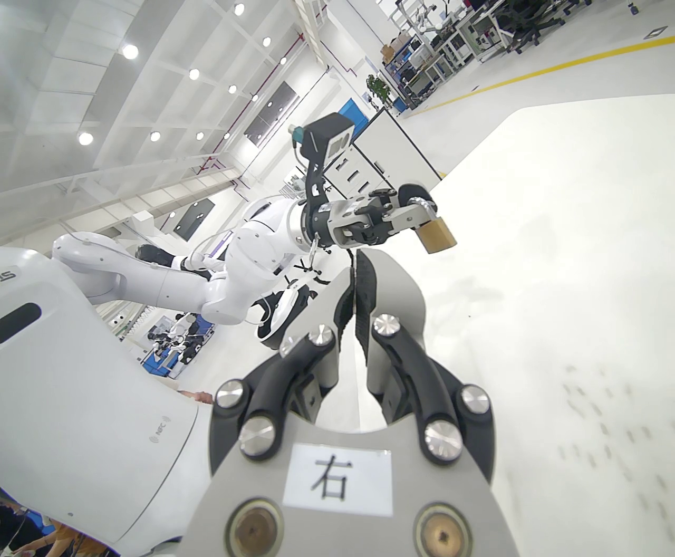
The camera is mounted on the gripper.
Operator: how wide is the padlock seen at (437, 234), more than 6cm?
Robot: No.
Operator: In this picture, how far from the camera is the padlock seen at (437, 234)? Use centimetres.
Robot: 26.0
